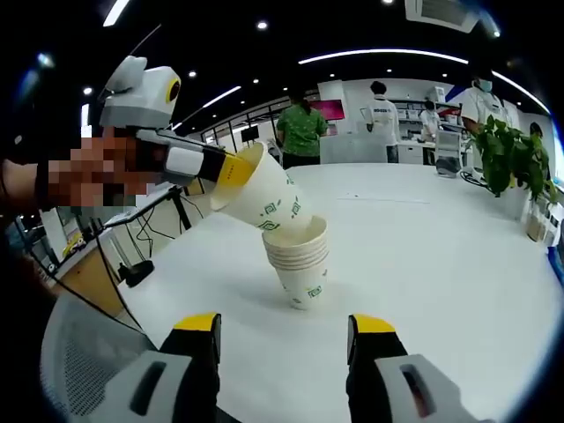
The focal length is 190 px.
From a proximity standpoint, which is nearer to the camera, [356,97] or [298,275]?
[298,275]

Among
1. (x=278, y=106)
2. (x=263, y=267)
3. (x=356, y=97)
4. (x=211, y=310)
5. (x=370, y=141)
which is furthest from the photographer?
(x=278, y=106)

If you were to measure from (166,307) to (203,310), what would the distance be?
0.09m

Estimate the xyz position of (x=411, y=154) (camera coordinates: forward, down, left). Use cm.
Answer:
(198.5, -97.7, -177.2)

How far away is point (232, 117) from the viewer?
4.30m

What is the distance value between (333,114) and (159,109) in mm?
2870

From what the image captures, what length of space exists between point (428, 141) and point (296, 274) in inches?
133.34

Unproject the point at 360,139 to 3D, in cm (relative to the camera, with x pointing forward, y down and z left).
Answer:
(98.4, -52.7, -47.7)

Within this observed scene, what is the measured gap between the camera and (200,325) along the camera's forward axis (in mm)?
84

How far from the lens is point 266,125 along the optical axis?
427.1cm

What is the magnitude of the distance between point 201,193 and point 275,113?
2.76 metres

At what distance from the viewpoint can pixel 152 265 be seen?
0.39 meters

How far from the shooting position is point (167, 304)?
10.82 inches

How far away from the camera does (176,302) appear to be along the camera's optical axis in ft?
0.91

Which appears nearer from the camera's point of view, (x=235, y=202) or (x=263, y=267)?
(x=235, y=202)

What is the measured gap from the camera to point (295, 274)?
202mm

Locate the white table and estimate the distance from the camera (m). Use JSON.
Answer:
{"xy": [423, 265], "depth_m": 0.237}

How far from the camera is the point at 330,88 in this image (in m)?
3.28
